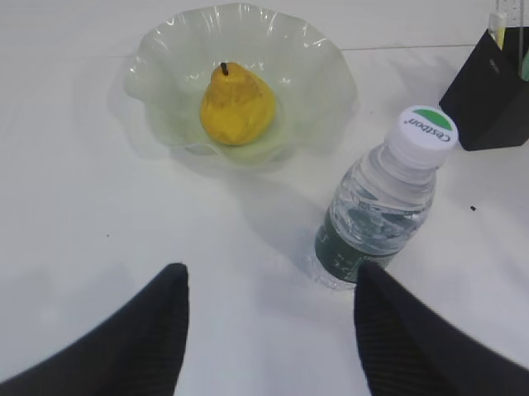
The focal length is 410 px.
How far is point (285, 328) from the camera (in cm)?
31.8
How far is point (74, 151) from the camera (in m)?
0.391
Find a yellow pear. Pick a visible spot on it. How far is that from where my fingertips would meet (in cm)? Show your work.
Where the fingertips would meet: pixel (273, 304), depth: about 12.0 cm
Yellow pear: pixel (238, 106), depth: about 36.1 cm
Ahead = object depth - fingertip depth = 36.1 - 12.0 = 24.1 cm
Right of the fingertips: about -2.6 cm
Down from the fingertips: about -10.5 cm
Total distance = sqrt(ahead^2 + right^2 + down^2) = sqrt(24.1^2 + (-2.6)^2 + (-10.5)^2) = 26.4 cm
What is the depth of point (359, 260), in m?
0.279
